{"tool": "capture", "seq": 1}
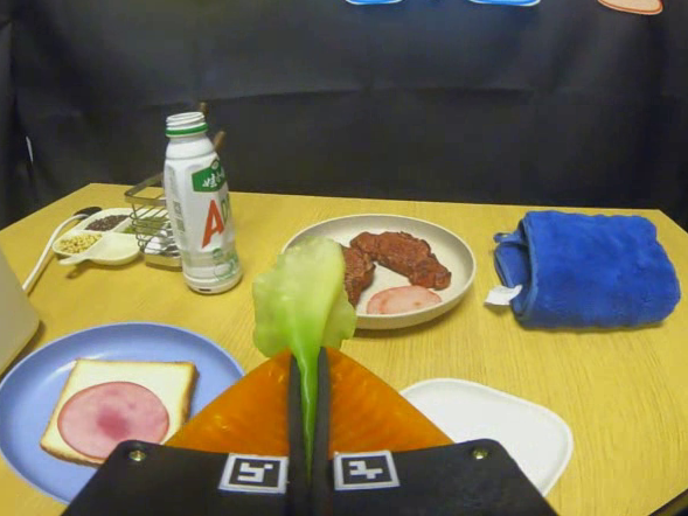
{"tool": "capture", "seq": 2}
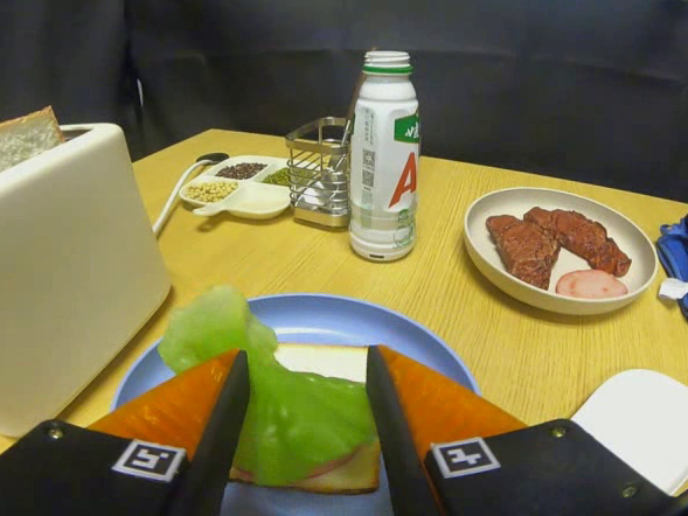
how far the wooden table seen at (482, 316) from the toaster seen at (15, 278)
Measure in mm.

Estimated: 327 millimeters.

